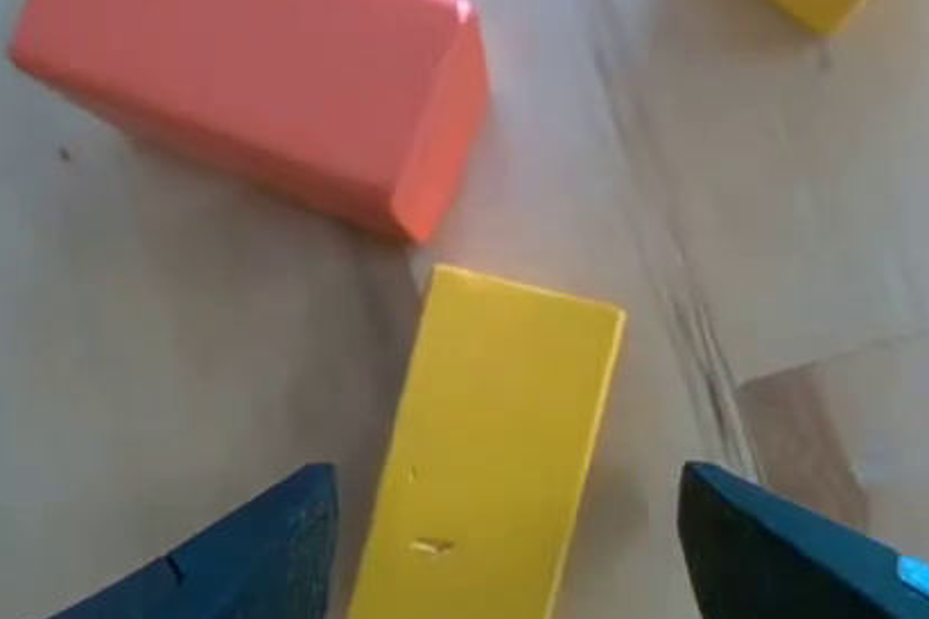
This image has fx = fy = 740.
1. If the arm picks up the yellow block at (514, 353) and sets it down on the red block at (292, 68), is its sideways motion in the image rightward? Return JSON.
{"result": "no"}
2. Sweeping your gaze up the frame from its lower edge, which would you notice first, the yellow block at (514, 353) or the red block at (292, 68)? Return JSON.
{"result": "the yellow block"}
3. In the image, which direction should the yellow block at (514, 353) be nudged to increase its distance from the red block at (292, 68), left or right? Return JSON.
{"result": "right"}
